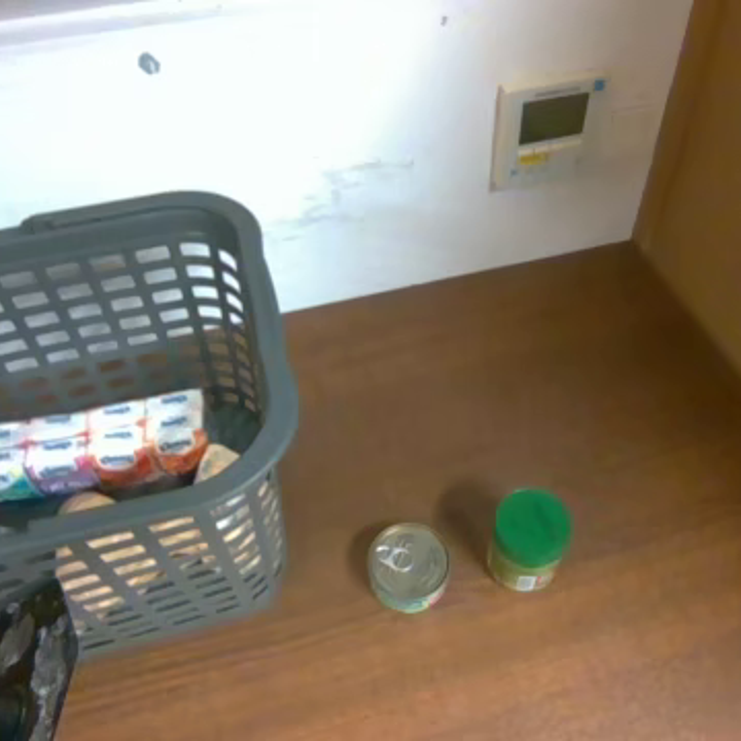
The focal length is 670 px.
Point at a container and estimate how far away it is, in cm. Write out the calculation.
Position in the image: (534, 521)
Opposite edges: (520, 589), (541, 490)
Apparent span = sqrt((541 - 520)^2 + (589 - 490)^2) = 101 px
True span: about 9.3 cm
Distance from the camera = focal length * true span / apparent span = 670 * 9.3 / 101 = 61.7 cm
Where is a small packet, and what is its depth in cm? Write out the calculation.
Position in the image: (56, 464)
Opposite edges: (28, 473), (87, 461)
Apparent span = sqrt((87 - 28)^2 + (473 - 461)^2) = 60 px
True span: about 5.2 cm
Distance from the camera = focal length * true span / apparent span = 670 * 5.2 / 60 = 58.1 cm
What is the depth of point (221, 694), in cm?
56.2
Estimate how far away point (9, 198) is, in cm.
64.2
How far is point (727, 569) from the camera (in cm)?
63.8
